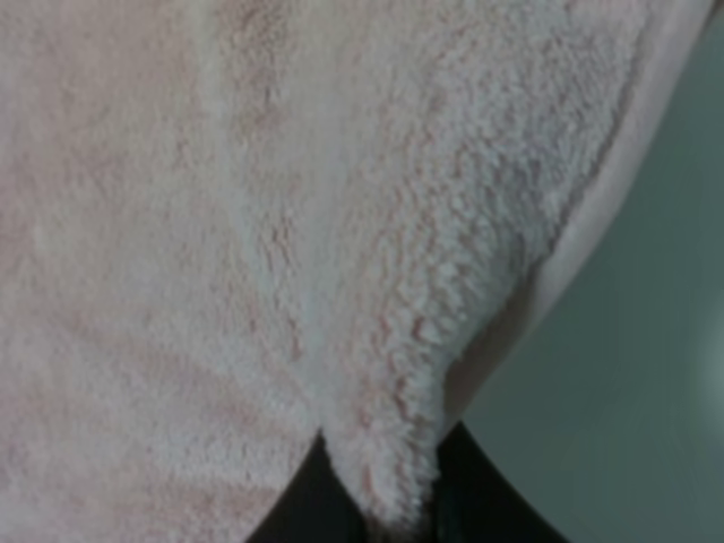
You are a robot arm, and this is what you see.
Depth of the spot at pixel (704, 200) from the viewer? 16.1 cm
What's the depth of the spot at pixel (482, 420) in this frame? 17.5 cm
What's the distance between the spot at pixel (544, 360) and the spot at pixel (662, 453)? 3.4 cm
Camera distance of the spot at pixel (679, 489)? 16.5 cm
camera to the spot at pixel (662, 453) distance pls 16.6 cm
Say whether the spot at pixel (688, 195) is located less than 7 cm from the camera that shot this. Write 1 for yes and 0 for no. 0
